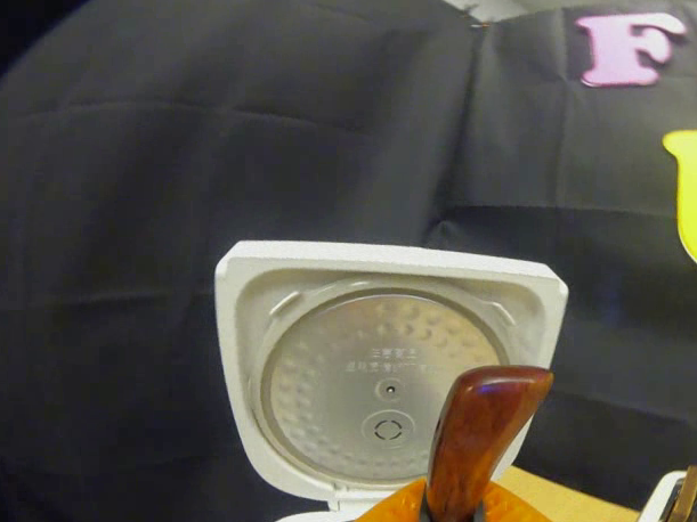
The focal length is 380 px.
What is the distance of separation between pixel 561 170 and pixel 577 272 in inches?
10.40

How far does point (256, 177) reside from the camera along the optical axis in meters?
0.762

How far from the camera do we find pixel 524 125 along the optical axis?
30.26 inches

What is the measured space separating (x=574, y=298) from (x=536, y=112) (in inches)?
20.70

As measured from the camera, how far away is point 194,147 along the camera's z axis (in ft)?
2.333

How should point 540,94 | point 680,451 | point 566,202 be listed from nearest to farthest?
point 680,451 → point 566,202 → point 540,94

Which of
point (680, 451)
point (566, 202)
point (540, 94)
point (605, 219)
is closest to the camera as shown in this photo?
point (680, 451)

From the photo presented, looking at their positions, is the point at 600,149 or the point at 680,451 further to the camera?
the point at 600,149

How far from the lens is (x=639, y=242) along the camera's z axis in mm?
488

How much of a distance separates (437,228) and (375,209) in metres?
0.184

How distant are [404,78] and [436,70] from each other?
0.358 feet

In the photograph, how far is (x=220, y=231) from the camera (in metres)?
0.755

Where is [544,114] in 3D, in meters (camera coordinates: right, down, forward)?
(0.424, -0.422, 0.718)

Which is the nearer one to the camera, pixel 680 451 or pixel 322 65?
pixel 680 451

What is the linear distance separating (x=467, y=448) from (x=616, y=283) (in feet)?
2.017

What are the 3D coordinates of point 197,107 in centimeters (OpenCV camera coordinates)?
(-35.9, -39.6, 70.0)

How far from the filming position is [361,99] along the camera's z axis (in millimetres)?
815

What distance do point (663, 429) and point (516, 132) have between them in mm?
810

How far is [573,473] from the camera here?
50.0 centimetres

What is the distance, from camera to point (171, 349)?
73.4 cm

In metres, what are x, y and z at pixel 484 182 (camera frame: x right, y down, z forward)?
(0.320, -0.229, 0.845)

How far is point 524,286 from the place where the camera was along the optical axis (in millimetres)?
198

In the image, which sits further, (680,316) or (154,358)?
(154,358)
